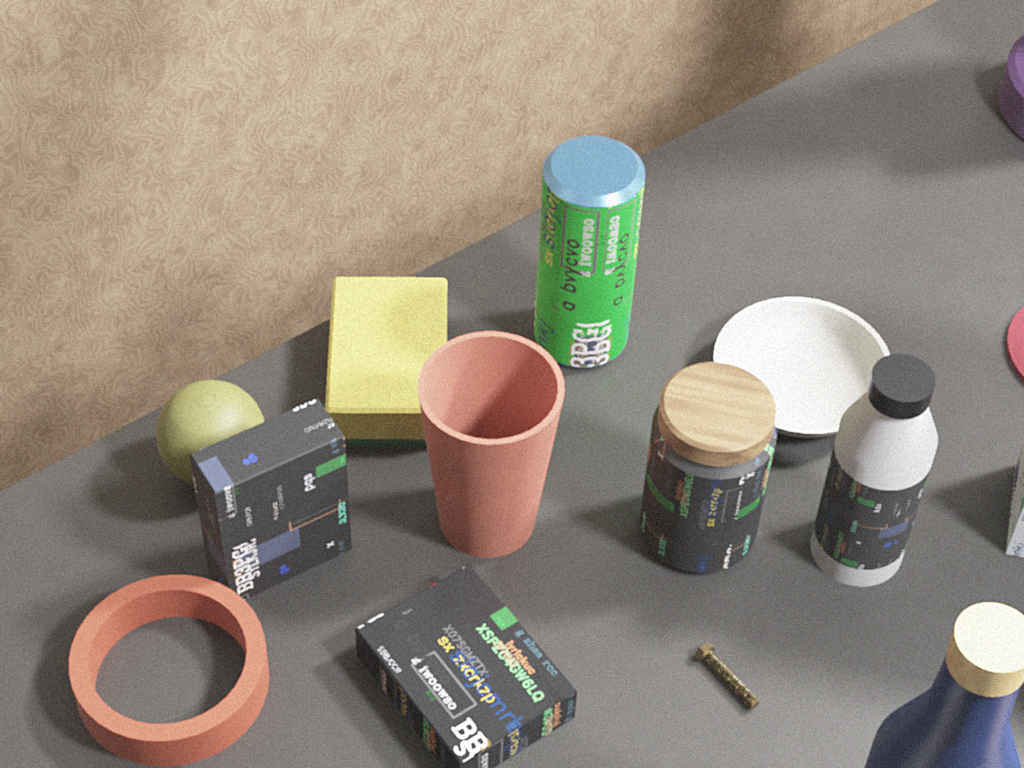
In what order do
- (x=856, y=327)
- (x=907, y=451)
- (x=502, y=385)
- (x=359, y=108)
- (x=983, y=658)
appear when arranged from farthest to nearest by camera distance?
1. (x=359, y=108)
2. (x=856, y=327)
3. (x=502, y=385)
4. (x=907, y=451)
5. (x=983, y=658)

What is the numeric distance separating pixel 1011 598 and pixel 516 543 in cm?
25.6

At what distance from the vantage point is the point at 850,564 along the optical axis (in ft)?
3.270

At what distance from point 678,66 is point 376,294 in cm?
67.4

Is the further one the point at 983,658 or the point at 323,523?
the point at 323,523

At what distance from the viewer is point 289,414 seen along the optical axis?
95.0 centimetres

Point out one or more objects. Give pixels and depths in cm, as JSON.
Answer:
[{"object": "can", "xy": [587, 249], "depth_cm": 102.2}, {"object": "bottle", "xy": [877, 474], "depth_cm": 93.9}]

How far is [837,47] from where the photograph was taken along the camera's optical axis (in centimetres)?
182.8

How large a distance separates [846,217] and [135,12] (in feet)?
1.549

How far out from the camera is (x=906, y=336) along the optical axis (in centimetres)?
112.1

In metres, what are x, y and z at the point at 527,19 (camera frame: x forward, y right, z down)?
(1.516, 0.012, -0.282)

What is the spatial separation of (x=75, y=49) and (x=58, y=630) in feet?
1.427

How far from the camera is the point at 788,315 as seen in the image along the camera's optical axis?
1.107 meters

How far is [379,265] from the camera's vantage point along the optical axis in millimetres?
1600

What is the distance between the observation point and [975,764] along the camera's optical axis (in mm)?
752

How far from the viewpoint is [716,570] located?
1.005 metres

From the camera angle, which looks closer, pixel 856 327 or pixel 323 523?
pixel 323 523

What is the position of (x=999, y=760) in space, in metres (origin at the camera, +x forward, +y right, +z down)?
(0.757, 0.188, 0.145)
